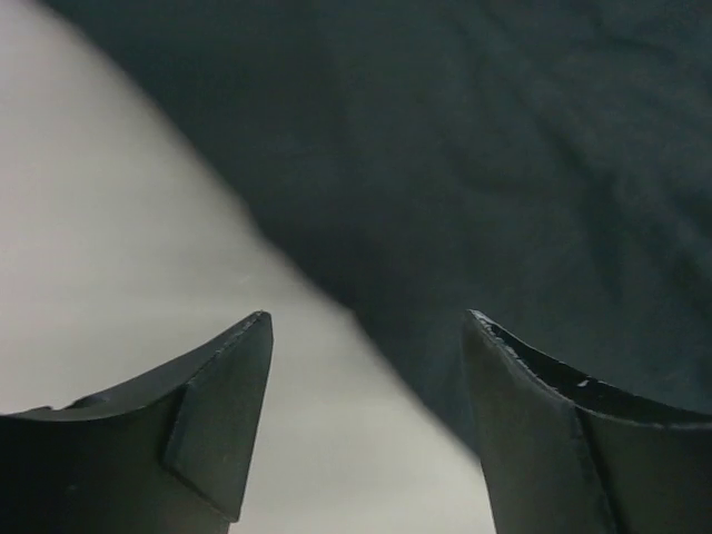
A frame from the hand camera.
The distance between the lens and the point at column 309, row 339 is 19.5 cm.
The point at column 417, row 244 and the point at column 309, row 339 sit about 6.4 cm from each other.
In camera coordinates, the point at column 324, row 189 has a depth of 17.6 cm.
